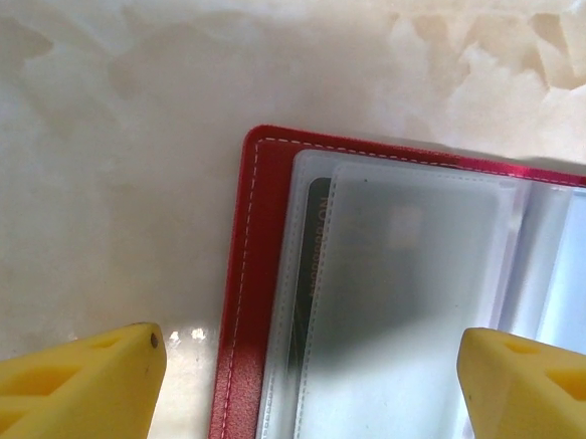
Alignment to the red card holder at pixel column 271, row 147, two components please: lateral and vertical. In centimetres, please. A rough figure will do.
Jog 1 centimeter left and 4 centimeters up.

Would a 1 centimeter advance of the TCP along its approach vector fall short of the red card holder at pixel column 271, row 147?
yes

